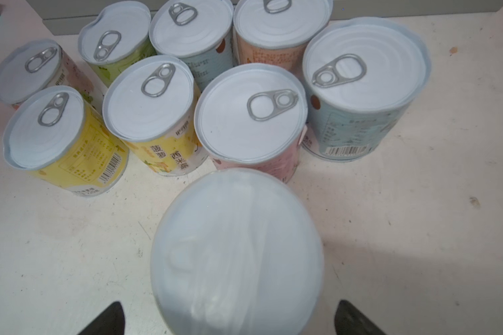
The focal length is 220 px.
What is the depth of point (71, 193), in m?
0.231
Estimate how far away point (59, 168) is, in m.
0.177
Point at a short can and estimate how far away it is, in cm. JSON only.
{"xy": [59, 143], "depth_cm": 17.3}
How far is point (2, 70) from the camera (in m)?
0.225
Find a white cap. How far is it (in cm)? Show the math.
Position in the image: (237, 259)
Edges: (165, 322), (307, 210)
Apparent span = √((307 - 165)² + (322 - 210)²) = 181 px
Physical span ≈ 7.3 cm
Distance = focal length · physical span / apparent span = 220 · 7.3 / 181 = 8.9 cm
